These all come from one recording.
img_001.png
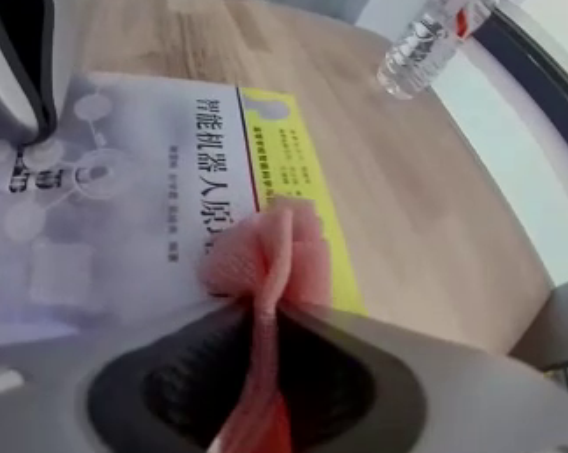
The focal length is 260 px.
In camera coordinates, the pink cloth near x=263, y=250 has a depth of 12.1 cm.
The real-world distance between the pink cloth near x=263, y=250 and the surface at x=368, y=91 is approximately 26.1 cm.
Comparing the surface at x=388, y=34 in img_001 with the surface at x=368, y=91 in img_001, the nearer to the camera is the surface at x=368, y=91 in img_001.
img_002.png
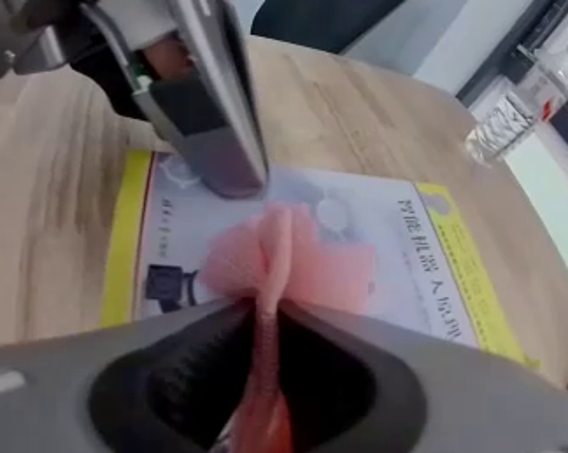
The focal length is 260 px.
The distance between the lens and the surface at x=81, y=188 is 12.2 cm.
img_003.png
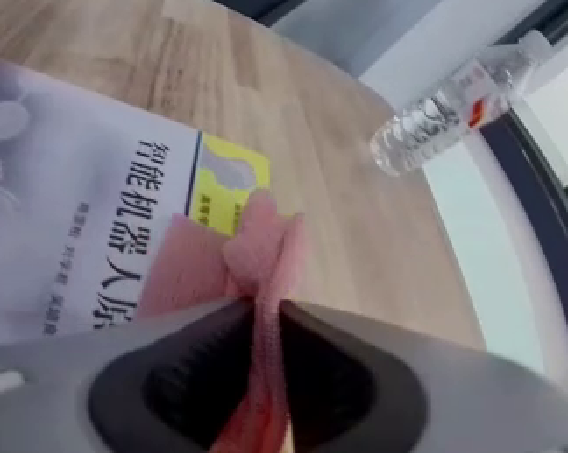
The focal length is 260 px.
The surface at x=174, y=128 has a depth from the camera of 12.9 cm.
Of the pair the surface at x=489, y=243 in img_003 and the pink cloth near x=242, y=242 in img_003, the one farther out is the surface at x=489, y=243 in img_003.
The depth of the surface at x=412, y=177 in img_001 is 23.9 cm.
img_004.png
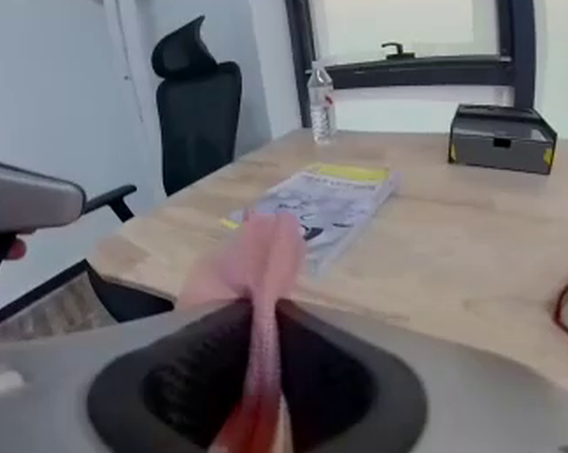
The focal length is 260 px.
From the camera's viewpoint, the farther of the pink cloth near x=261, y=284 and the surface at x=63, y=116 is the surface at x=63, y=116.
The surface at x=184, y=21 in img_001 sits 21.1 cm from the camera.
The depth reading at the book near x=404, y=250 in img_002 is 17.3 cm.
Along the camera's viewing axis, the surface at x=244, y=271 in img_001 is 12.0 cm out.
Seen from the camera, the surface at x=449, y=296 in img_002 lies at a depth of 16.9 cm.
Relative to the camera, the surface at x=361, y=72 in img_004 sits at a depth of 98.3 cm.
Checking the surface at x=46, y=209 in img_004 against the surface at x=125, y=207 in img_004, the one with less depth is the surface at x=46, y=209 in img_004.
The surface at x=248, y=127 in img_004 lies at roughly 111.0 cm from the camera.
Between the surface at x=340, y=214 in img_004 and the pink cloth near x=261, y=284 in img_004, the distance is 27.5 cm.
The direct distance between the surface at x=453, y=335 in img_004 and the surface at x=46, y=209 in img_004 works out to 30.9 cm.
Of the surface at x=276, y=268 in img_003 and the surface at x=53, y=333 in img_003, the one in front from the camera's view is the surface at x=53, y=333 in img_003.
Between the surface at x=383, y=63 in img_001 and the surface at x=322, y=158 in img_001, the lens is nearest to the surface at x=322, y=158 in img_001.
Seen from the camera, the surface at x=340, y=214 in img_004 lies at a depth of 37.2 cm.
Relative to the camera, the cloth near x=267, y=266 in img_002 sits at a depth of 12.0 cm.
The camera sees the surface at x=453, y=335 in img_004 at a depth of 21.2 cm.
